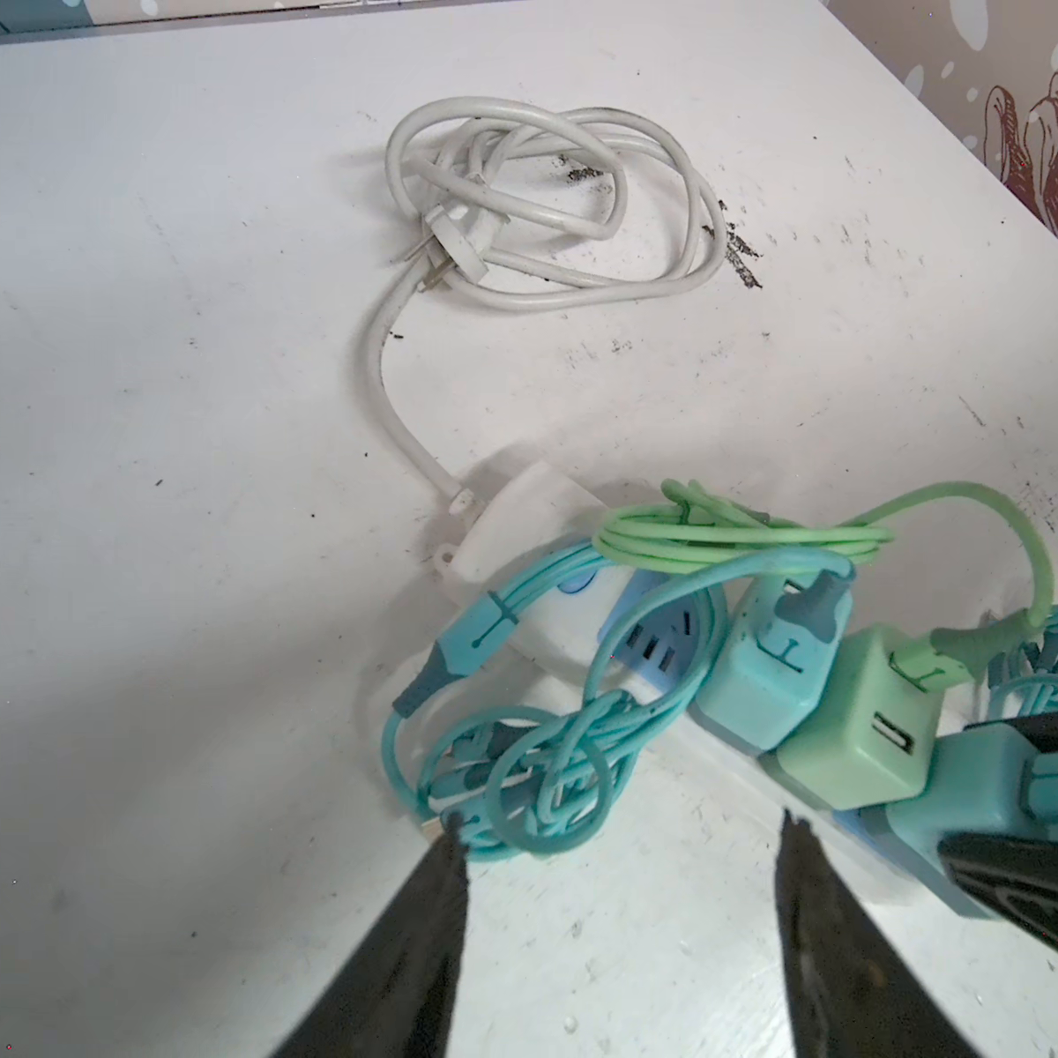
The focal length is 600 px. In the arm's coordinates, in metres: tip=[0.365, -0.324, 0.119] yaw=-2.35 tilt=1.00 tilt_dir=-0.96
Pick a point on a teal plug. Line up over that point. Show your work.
Teal plug: pixel (759, 696)
Going straight down, the gripper lands at: (518, 866)
Gap right in the image ≈ 0.050 m
Gap up in the image ≈ 0.036 m
Image right, in the arm's axes = (cos(yaw), sin(yaw)) = (cos(-2.35), sin(-2.35)) = (-0.703, -0.711)
Image up, in the arm's axes = (-sin(yaw), cos(yaw)) = (0.711, -0.703)
Move = gap right · image right + gap up · image up = 0.050 · (-0.703, -0.711) + 0.036 · (0.711, -0.703) = (-0.010, -0.061) m
New position = tip + move = (0.365, -0.324) + (-0.010, -0.061) = (0.355, -0.385) m
Length of the move = √((-0.010)² + (-0.061)²) = 0.062 m
Lined up before moving (within 0.02 m)? 0.062 ≥ 0.02, so no
